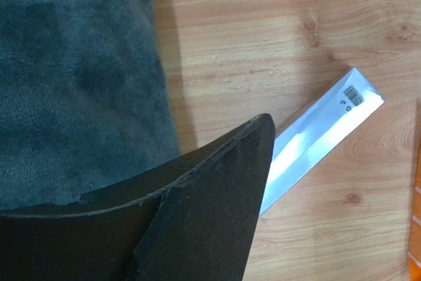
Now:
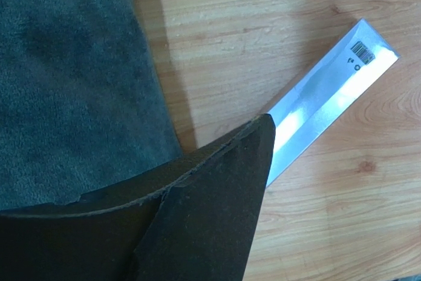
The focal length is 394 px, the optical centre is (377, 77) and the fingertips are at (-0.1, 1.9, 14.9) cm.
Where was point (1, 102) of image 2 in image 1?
[56, 127]
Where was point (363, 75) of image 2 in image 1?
[353, 115]
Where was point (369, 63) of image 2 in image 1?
[359, 105]
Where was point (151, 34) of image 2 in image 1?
[169, 72]
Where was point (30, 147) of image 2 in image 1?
[71, 166]
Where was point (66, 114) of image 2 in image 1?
[102, 139]
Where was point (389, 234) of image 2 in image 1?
[371, 262]
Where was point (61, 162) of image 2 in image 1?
[93, 181]
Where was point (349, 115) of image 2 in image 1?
[339, 151]
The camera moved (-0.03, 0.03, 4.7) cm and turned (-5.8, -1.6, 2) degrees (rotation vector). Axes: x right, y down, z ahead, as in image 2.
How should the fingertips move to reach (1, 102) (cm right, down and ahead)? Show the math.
Match in image 1: (56, 127)
Lens distortion: small
Without the rotation = (56, 127) rotated by (5.8, 1.6, -2) degrees = (78, 97)
Disparity in x = 78 − 1 = 77 px
Pixels from centre = 78 − 377 = -299 px
Depth = (focal length × move right − pixels from centre × move ahead) ÷ disparity = (394 × (-0.03) − (-299) × 4.7) ÷ 77 = (-11.82 − (-1405.3)) ÷ 77 = 1393.48 ÷ 77 = 18.1 cm
Right of the camera ≈ -17.5 cm
Down from the camera ≈ 1.2 cm
From the fingertips = (right, down, depth) − fingertips = (-17.5, 1.2, 18.1) − (-0.1, 1.9, 14.9) = (-17.4, -0.7, 3.2) cm
Would closing now pinch that exact spot? no
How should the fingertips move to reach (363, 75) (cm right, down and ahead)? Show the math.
Match in image 1: (353, 115)
Lens distortion: small
Without the rotation = (353, 115) rotated by (5.8, 1.6, -2) degrees = (365, 76)
Disparity in x = 365 − 363 = 2 px, too small to triangulate
Depth ≈ 28.4 cm
Right of the camera = (x − centre x) × depth ÷ focal length = (363 − 377) × 28.4 ÷ 394 = -1.0 cm
Down from the camera = (y − centre y) × depth ÷ focal length = (75 − 77) × 28.4 ÷ 394 = -0.1 cm
From the fingertips = (right, down, depth) − fingertips = (-1.0, -0.1, 28.4) − (-0.1, 1.9, 14.9) = (-0.9, -2.0, 13.5) cm
Would closing now pinch that exact spot? no
